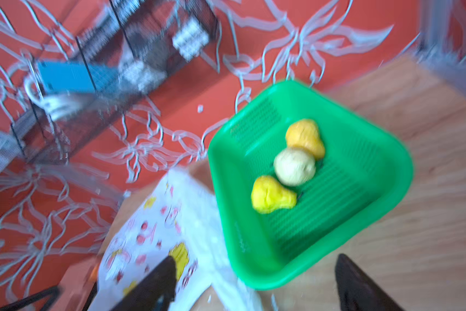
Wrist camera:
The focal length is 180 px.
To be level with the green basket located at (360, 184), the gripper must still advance 20cm.
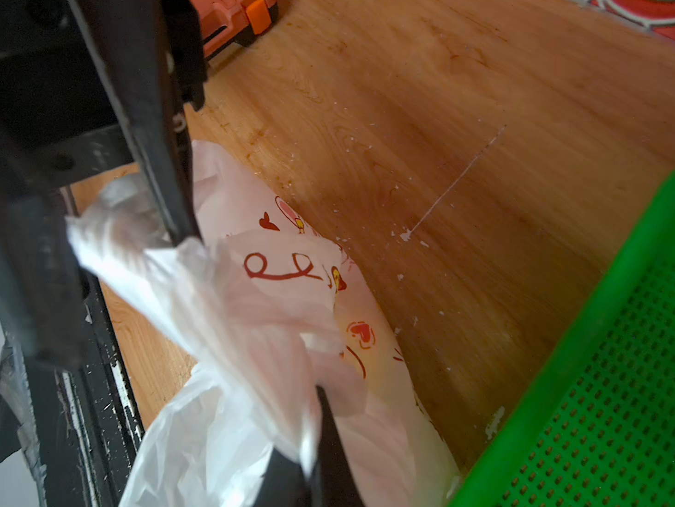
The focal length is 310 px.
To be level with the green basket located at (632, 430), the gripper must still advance 9cm.
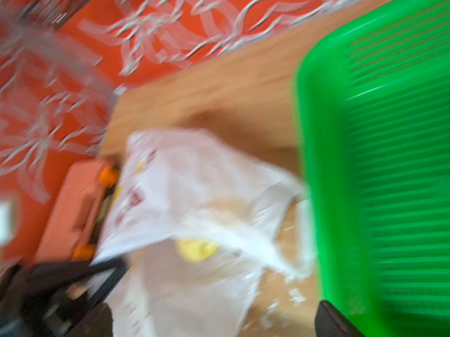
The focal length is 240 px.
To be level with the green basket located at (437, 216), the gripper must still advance 15cm.
